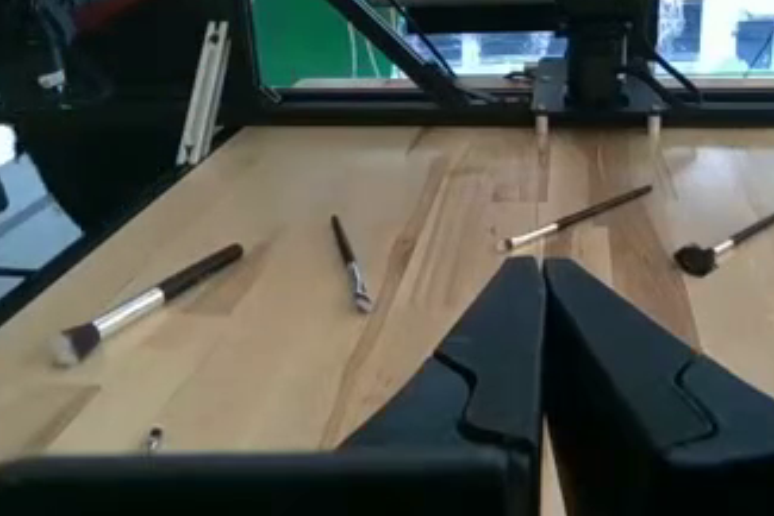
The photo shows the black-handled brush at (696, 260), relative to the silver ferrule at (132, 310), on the right.
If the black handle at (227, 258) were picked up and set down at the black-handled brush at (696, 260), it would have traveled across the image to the right.
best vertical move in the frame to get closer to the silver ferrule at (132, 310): down
